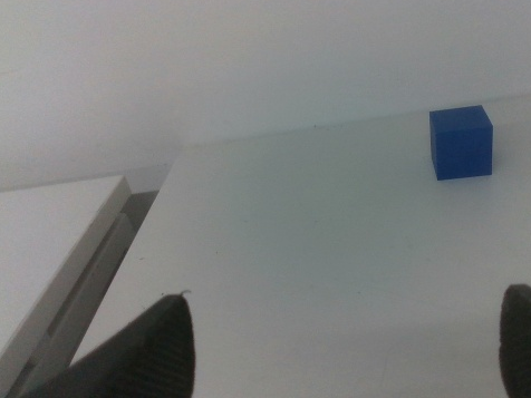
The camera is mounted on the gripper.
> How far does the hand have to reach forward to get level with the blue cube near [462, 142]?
33.3 cm
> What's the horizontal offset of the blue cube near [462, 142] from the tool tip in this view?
11.3 cm right
